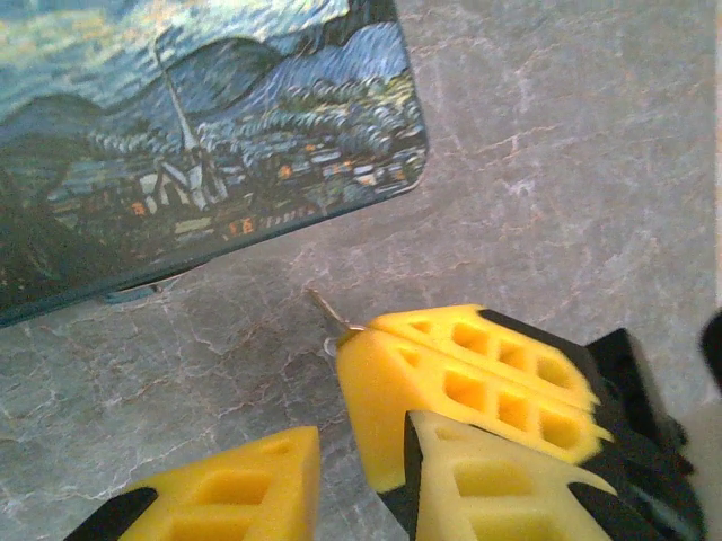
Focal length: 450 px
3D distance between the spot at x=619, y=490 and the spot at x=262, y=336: 14cm
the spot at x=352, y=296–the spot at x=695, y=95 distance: 47cm
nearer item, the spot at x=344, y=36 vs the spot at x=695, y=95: the spot at x=344, y=36
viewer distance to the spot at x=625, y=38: 37cm
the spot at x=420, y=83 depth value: 24cm
